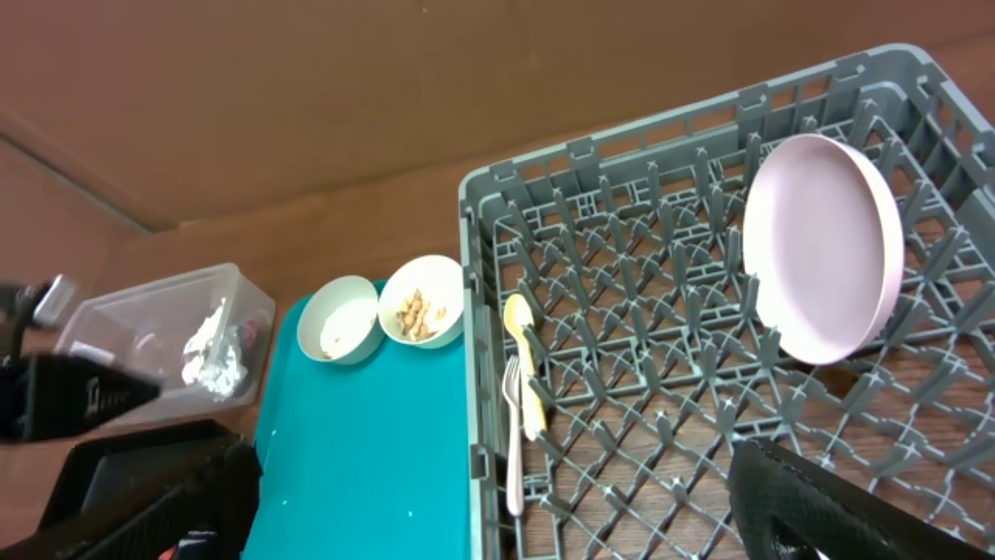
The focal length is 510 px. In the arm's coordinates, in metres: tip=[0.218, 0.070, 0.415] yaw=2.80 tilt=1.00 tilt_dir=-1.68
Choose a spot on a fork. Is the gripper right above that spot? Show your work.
Fork: at (513, 444)
Where the gripper would land: (652, 552)
Gap right in the picture ≈ -0.119 m
Gap up in the picture ≈ 0.095 m
Picture right, in the arm's axes = (cos(yaw), sin(yaw)) = (cos(2.80), sin(2.80)) = (-0.942, 0.335)
Picture up, in the arm's axes = (-sin(yaw), cos(yaw)) = (-0.335, -0.942)
Move = gap right × picture right + gap up × picture up = -0.119 × (-0.942, 0.335) + 0.095 × (-0.335, -0.942) = (0.080, -0.129) m
Target = tip + move = (0.218, 0.070) + (0.080, -0.129) = (0.298, -0.059) m
Length of the move = √(0.080² + (-0.129)²) = 0.152 m
Lined up (within 0.02 m)? 0.152 ≥ 0.02, so no
